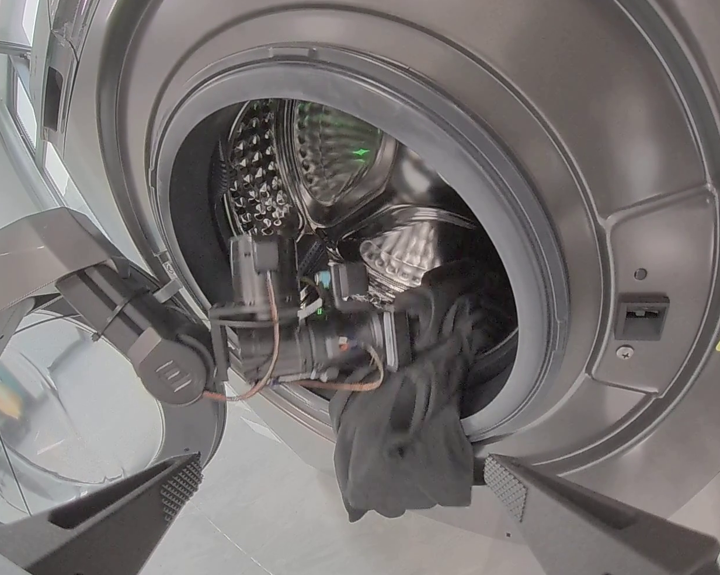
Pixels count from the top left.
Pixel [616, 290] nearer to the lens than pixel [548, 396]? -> Yes
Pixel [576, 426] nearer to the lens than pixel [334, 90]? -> No
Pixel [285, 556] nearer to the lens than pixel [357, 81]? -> No
